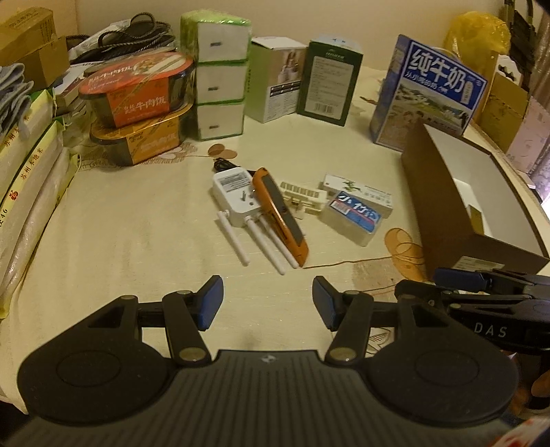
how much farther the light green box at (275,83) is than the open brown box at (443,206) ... 17.9 cm
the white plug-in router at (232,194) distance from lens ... 35.9 cm
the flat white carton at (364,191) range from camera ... 40.7 cm
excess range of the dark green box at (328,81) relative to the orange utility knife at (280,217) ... 20.0 cm
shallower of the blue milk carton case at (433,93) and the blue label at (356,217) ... The blue label
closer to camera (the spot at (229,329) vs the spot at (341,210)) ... The spot at (229,329)
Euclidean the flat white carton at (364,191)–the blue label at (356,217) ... 7.4 cm
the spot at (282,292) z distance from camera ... 30.3 cm
